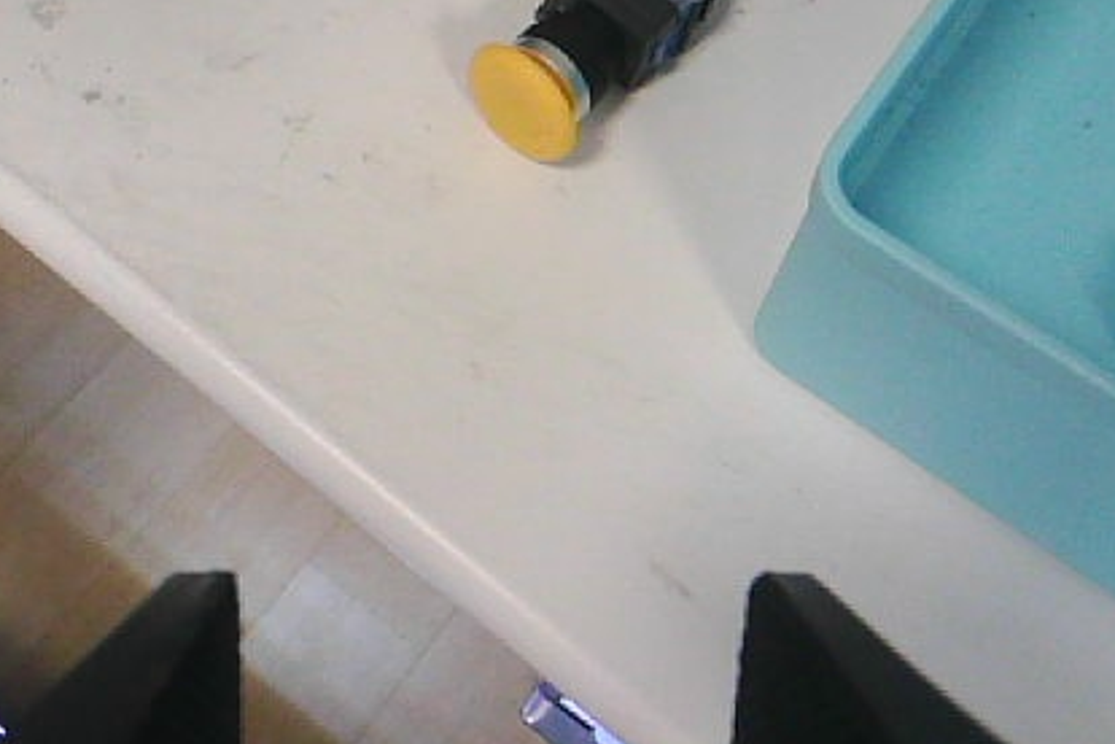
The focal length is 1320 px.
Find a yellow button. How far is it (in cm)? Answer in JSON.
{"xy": [523, 95], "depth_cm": 37.0}
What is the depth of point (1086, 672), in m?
0.354
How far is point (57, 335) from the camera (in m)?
1.147
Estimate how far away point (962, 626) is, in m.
0.357
